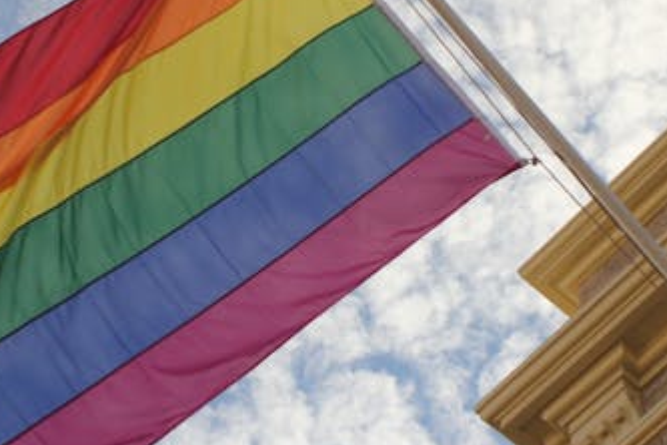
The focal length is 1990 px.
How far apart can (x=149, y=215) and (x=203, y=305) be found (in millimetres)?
768

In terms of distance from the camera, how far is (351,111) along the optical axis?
11.0 meters

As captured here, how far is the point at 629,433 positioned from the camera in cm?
1206

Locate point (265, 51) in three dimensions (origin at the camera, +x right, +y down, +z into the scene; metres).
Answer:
(-0.40, -0.99, 11.53)

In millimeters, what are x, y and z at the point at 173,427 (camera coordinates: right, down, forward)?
(-856, 1097, 10694)

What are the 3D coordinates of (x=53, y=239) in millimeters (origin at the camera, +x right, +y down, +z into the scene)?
(-1624, 98, 11573)

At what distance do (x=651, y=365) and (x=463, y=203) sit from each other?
272cm

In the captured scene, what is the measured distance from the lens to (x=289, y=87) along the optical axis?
11310 mm

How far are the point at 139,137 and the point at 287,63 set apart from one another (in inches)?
39.8

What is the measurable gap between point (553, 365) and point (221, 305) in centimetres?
299

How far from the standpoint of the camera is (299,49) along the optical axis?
1141 cm

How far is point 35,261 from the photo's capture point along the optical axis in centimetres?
1153

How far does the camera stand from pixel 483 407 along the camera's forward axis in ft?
43.1

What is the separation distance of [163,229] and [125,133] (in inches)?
33.1

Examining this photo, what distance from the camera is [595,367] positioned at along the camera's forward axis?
12.8 meters

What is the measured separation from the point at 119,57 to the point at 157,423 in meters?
2.50

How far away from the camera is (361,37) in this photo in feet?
37.0

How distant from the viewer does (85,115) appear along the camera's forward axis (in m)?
12.0
